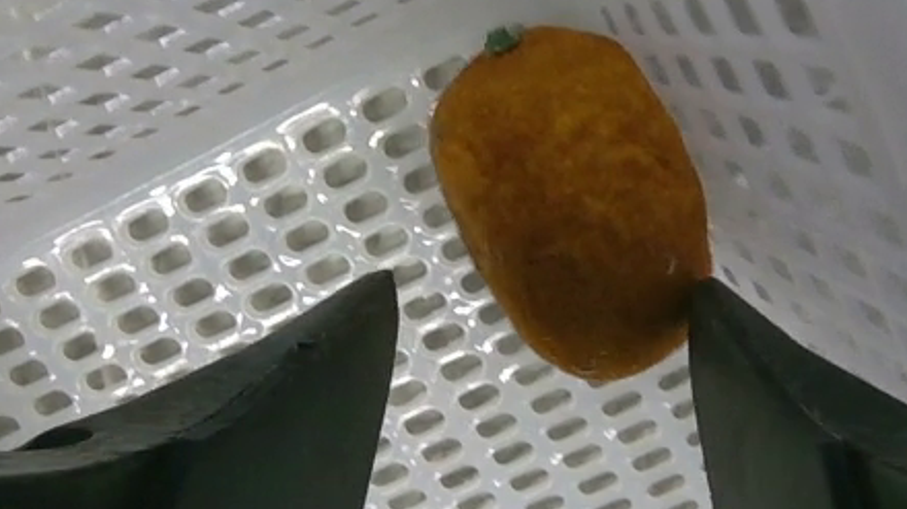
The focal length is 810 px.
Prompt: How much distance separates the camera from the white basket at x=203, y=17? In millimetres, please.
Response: ~118mm

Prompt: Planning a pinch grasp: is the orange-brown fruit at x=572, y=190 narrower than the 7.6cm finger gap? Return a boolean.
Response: True

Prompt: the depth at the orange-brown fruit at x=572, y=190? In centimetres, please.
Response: ~13.4cm

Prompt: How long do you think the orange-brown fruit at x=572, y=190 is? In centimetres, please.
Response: ~6.3cm

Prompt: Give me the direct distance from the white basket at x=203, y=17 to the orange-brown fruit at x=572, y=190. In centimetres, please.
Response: ~6.2cm

